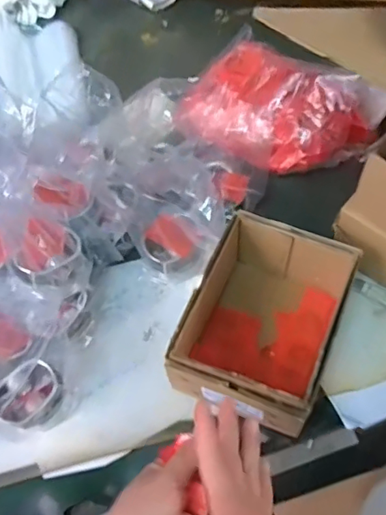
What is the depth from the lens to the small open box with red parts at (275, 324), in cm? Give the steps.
Edge pixels: (338, 241), (264, 427)
Physical size across the line of sight: about 22.4 cm
Apparent size = sqrt((338 - 264)^2 + (427 - 241)^2) = 200 px
Focal length: about 520 px
Distance from the camera = focal length * physical size / apparent size = 520 * 22.4 / 200 = 58.2 cm
